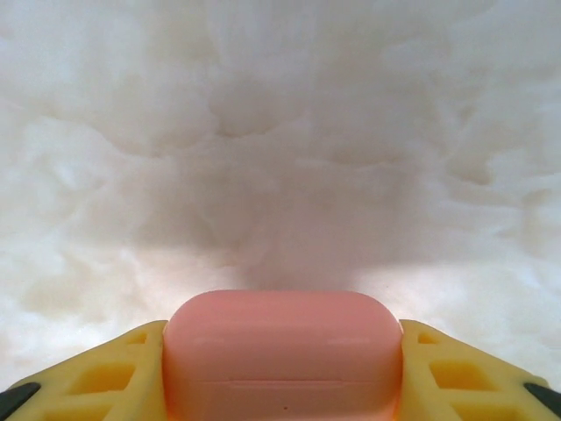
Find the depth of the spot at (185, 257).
121 mm.
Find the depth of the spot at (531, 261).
112 mm.
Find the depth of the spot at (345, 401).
73 mm.
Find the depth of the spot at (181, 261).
121 mm.
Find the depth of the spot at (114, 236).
121 mm.
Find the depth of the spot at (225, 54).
104 mm.
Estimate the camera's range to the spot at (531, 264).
I'd estimate 112 mm.
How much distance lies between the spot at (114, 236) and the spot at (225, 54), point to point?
72 mm or so.
